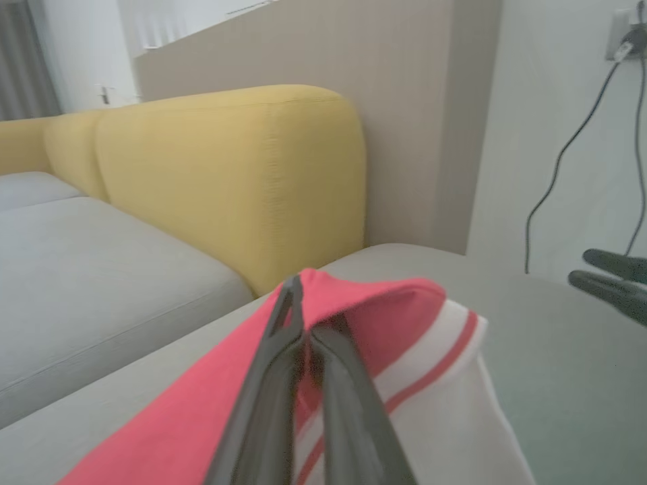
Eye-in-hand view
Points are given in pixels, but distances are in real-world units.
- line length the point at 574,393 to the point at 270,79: 97 centimeters.
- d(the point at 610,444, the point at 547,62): 76 centimeters.
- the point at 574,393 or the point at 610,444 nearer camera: The point at 610,444.
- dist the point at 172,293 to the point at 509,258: 84 centimeters.
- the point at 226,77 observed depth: 109 centimeters.
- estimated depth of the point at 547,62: 73 centimeters.
